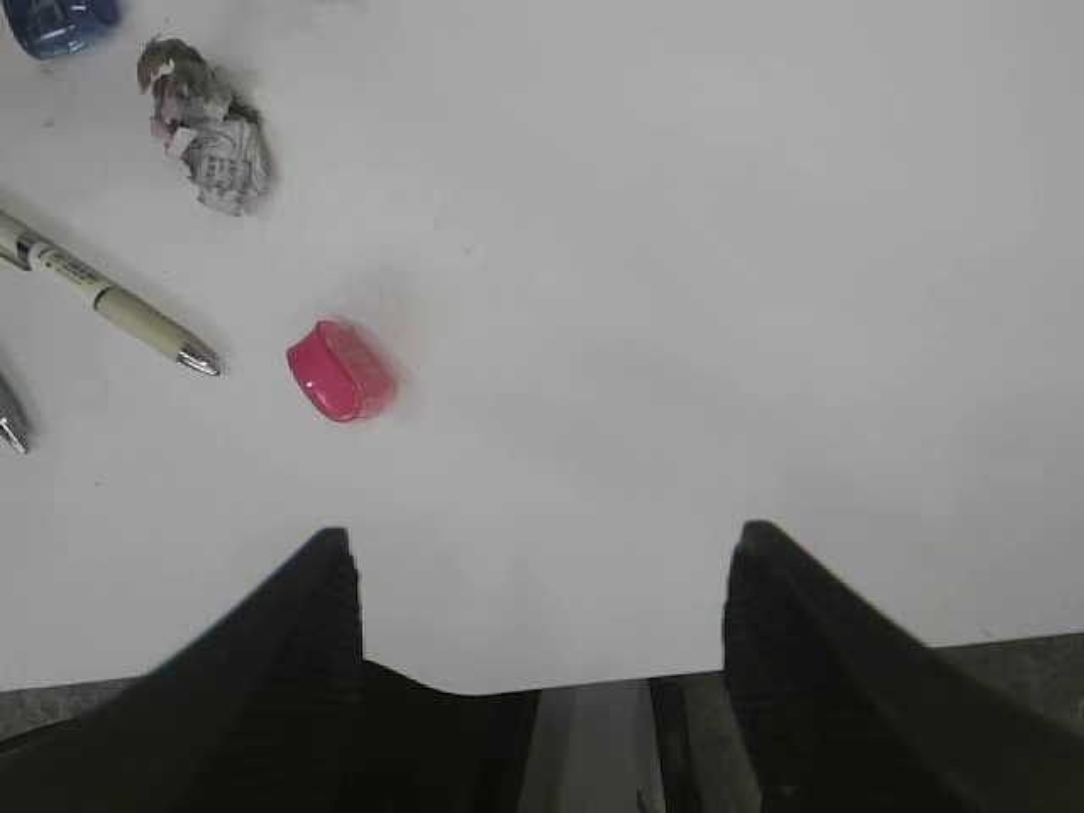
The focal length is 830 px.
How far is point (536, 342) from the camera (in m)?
0.32
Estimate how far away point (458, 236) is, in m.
0.32
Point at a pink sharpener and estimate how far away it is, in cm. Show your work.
Position in the image: (336, 368)
Edges: (306, 335), (376, 414)
Size in pixels = sqrt((376 - 306)**2 + (414 - 335)**2) = 106 px
Actual size ~ 3.9 cm
Distance from the camera = focal length * actual size / size in pixels = 830 * 3.9 / 106 = 30.5 cm
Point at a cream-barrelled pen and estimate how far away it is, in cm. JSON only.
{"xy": [24, 246], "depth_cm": 33.5}
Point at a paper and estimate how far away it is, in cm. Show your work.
Position in the image: (205, 127)
Edges: (166, 150), (236, 100)
Size in pixels = sqrt((236 - 166)**2 + (150 - 100)**2) = 86 px
Actual size ~ 3.4 cm
Distance from the camera = focal length * actual size / size in pixels = 830 * 3.4 / 86 = 32.8 cm
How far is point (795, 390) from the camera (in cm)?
31.4
